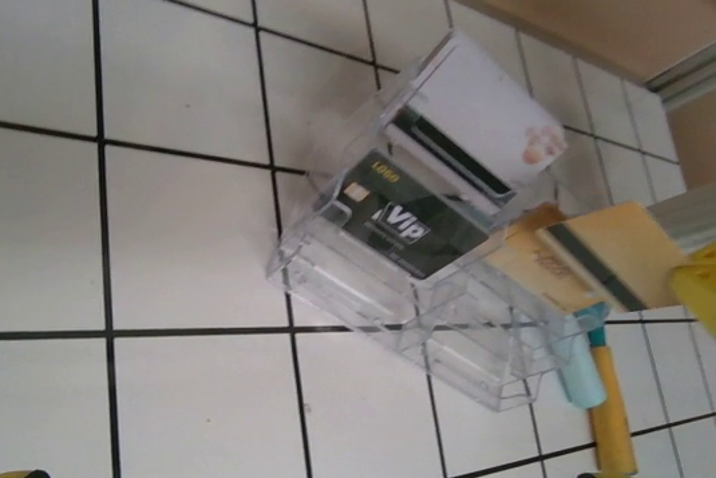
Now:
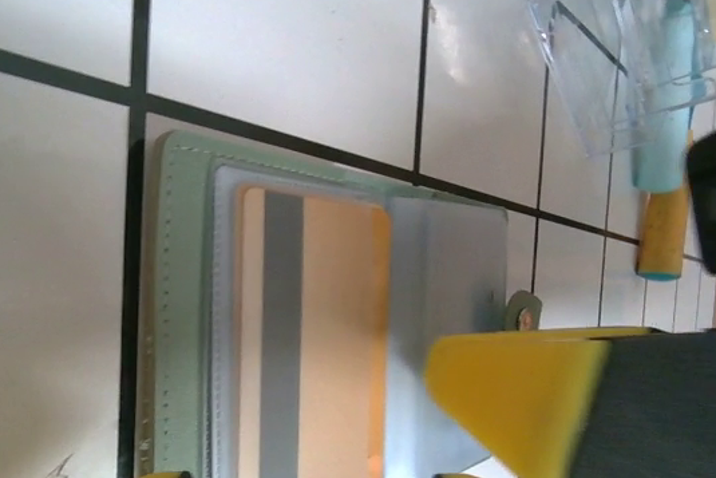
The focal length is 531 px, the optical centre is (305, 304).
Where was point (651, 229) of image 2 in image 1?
[598, 434]
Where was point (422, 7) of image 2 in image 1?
[298, 405]
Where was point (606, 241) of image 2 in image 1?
[545, 464]
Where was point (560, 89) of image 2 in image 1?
[448, 381]
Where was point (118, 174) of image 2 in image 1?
out of view
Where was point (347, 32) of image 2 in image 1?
[243, 457]
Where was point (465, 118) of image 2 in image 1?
[352, 455]
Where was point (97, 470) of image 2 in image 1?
out of view
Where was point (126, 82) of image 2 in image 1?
out of view
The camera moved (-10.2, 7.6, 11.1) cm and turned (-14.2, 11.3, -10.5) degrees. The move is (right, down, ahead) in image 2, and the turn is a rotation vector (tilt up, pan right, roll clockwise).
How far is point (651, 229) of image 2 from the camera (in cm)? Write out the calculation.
Match in image 1: (598, 434)
Lens distortion: small
Corrected for the turn = (598, 434) rotated by (14.2, -11.3, 10.5) degrees = (452, 332)
Shift in x = 452 - 651 = -199 px
Pixels from centre = 452 - 305 = 147 px
Depth = (focal length · move right - pixels from centre · move ahead) / shift = (531 · (-10.2) - 147 · 11.1) / (-199) = (-5416.2 - 1631.7) / (-199) = -7047.9 / (-199) = 35.4 cm
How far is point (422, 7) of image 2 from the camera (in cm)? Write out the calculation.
Match in image 1: (298, 405)
Lens distortion: small
Corrected for the turn = (298, 405) rotated by (14.2, -11.3, 10.5) degrees = (186, 261)
Shift in y = 261 - 7 = 254 px
Pixels from centre = 261 - 304 = -43 px
Depth = (focal length · move down - pixels from centre · move ahead) / shift = (531 · 7.6 - (-43) · 11.1) / 254 = (4035.6 - (-477.3)) / 254 = 4512.9 / 254 = 17.8 cm
